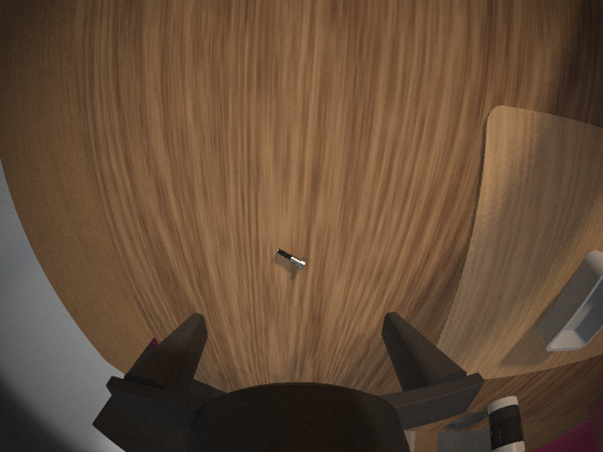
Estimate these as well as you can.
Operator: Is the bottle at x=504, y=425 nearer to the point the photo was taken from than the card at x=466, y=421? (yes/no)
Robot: yes
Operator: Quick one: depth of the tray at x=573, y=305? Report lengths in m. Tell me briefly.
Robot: The tray at x=573, y=305 lies at roughly 0.120 m from the camera.
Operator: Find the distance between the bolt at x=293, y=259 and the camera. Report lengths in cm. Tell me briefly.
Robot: The bolt at x=293, y=259 sits 18.3 cm from the camera.
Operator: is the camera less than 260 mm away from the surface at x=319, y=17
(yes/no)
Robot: yes
